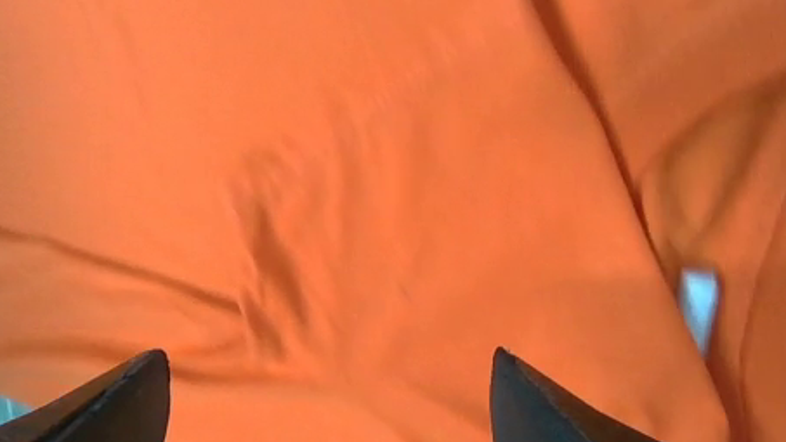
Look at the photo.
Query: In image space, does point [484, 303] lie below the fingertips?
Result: no
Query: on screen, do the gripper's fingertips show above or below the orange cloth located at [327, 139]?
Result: below
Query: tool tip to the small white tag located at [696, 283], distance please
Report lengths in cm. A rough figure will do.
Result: 13
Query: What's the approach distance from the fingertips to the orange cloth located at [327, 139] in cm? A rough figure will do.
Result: 14
